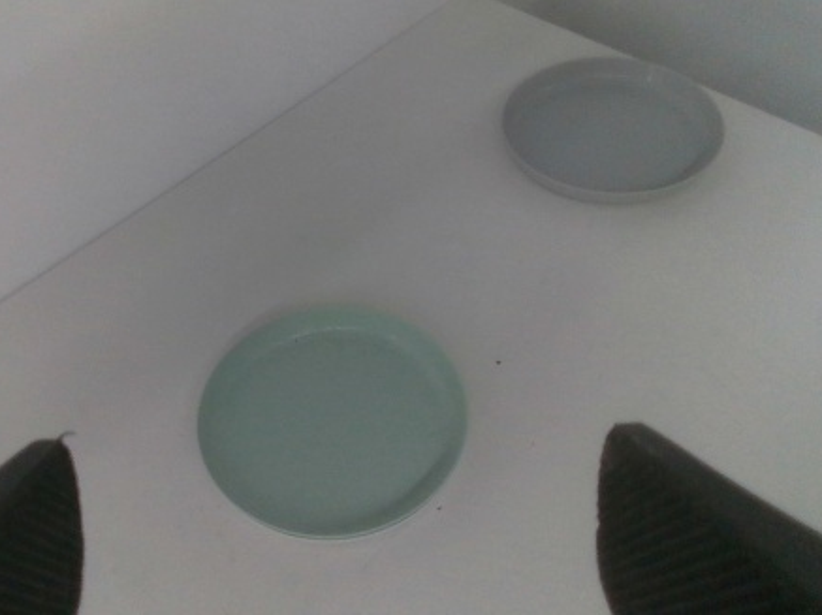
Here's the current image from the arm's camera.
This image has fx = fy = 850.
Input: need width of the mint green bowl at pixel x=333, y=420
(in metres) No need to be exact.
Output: Somewhere near 0.18 m.
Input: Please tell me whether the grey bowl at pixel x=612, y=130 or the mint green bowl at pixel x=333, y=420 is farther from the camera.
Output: The grey bowl, by depth.
